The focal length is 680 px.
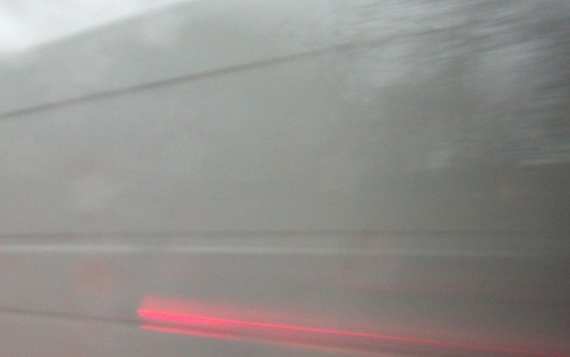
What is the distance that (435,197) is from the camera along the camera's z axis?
7.18 feet

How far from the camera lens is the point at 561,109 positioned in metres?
2.09

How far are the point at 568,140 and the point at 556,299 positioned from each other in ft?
1.38

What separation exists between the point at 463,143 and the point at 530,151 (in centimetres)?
18

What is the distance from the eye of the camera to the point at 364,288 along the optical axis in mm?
2289

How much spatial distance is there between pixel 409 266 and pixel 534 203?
0.39 meters

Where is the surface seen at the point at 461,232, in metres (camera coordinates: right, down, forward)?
(0.50, 0.16, 2.16)

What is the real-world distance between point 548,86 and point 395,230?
570 millimetres

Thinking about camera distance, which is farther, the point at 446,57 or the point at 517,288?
the point at 446,57

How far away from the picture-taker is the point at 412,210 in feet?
7.24

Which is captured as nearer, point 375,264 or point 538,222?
point 538,222

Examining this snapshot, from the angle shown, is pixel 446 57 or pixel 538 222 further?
pixel 446 57

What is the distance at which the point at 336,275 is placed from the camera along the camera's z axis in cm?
233

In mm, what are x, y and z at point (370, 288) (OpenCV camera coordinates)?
(259, 348, 2280)

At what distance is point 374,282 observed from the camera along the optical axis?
2274 mm

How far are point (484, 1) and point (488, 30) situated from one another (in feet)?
0.27

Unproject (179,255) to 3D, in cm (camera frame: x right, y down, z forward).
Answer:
(-42, 30, 267)

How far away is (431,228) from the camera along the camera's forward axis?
220cm

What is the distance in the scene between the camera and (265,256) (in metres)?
2.44

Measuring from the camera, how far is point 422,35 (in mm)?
2335

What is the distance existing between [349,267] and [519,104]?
67cm
